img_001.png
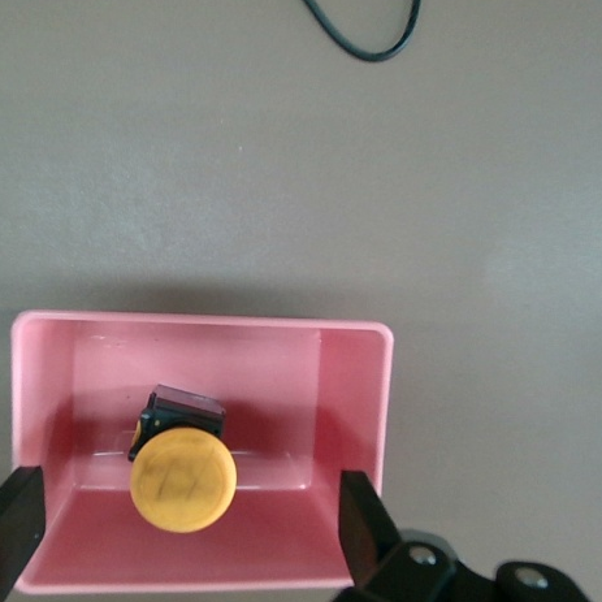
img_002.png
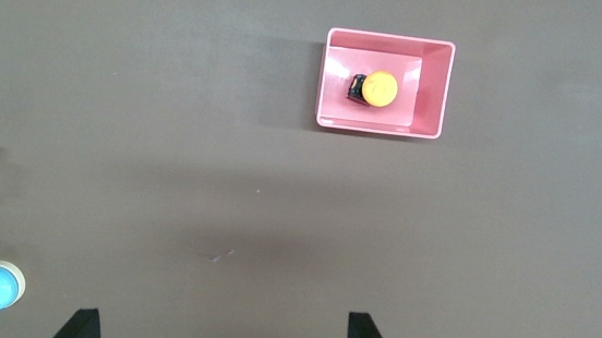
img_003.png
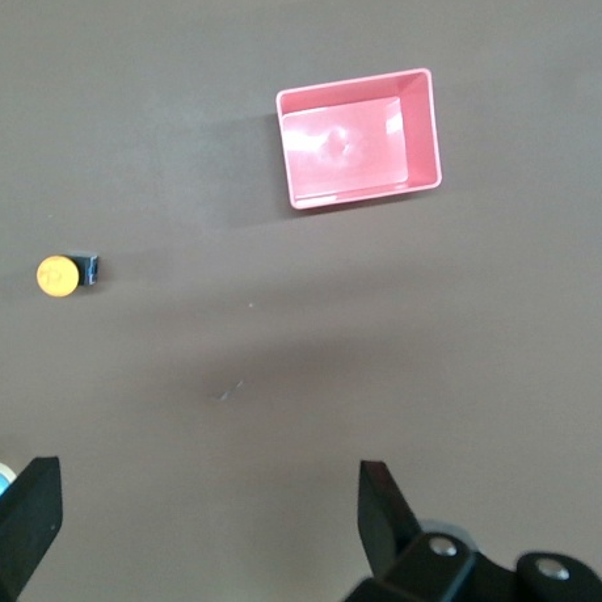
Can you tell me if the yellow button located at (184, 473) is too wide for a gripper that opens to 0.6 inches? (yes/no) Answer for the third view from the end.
Yes
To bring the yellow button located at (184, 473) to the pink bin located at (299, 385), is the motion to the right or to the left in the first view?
right
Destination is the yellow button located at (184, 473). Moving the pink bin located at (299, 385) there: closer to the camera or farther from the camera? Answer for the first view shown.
closer
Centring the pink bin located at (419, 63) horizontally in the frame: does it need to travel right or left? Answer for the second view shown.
left
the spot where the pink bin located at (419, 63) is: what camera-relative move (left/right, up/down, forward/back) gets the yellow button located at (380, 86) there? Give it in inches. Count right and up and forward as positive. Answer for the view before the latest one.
2.9, 1.7, 3.0
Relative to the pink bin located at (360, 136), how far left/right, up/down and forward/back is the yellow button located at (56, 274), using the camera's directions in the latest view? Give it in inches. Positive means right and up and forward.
-11.6, -5.8, -2.7
